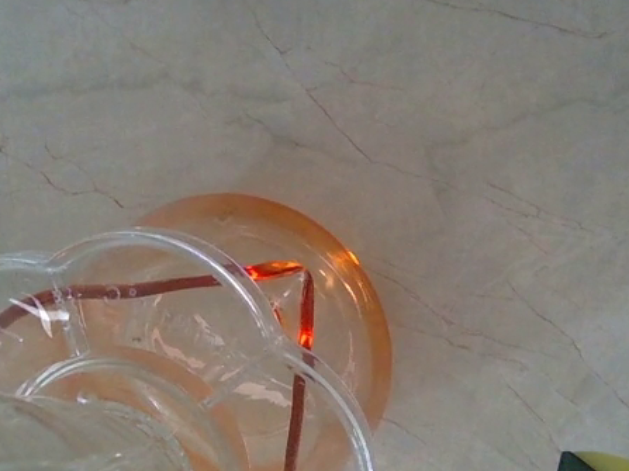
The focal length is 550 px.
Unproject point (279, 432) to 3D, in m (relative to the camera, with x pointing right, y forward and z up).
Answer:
(-0.012, 0.188, -0.069)

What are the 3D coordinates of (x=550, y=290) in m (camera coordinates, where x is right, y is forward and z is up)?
(0.074, 0.172, -0.017)

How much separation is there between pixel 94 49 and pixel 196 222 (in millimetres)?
68

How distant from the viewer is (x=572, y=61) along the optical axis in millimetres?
165

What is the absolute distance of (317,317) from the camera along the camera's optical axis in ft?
0.605

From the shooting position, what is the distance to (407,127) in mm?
175

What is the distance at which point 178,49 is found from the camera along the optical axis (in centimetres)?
18.6

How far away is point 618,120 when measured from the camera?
0.164 meters

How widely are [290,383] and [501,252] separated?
0.267 ft

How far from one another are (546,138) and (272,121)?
0.278ft

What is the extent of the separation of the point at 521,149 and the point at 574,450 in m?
0.098

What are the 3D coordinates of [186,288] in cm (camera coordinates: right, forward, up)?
(-4.5, 19.1, -1.9)

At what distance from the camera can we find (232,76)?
0.601 ft

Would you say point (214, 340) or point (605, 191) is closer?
point (605, 191)

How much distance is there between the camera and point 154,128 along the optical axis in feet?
0.622

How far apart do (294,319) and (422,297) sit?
1.70 inches

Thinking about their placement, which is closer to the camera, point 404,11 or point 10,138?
point 404,11

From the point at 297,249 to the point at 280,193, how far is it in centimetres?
1.9

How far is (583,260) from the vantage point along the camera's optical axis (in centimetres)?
16.9

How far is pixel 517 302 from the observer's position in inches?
6.85
